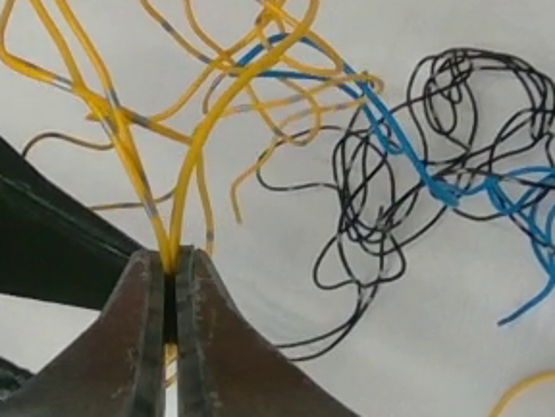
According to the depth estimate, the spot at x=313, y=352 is 0.354 m from the camera.
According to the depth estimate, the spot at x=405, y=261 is 0.339 m from the camera.
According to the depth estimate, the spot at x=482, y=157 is 0.331 m from the camera.
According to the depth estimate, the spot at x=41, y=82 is 0.508 m from the camera.
